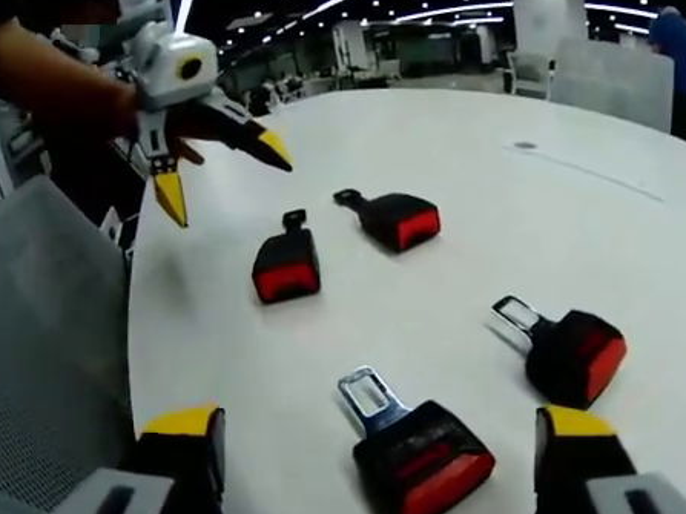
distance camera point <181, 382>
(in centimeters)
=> Relative to the camera, point <181, 382> sits at a depth of 19.6 centimeters.
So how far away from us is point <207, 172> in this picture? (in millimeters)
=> Point <207, 172> sits 670 millimeters from the camera.
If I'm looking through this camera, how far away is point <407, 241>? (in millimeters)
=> From where the picture was taken, point <407, 241> is about 262 millimeters away.
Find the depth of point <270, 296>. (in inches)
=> From where the picture was taken, point <270, 296> is about 9.6 inches away.
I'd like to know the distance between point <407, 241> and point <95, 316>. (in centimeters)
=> The vector from point <407, 241> to point <95, 316> has a length of 31.7 centimeters.
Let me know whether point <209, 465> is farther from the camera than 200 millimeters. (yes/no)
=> no
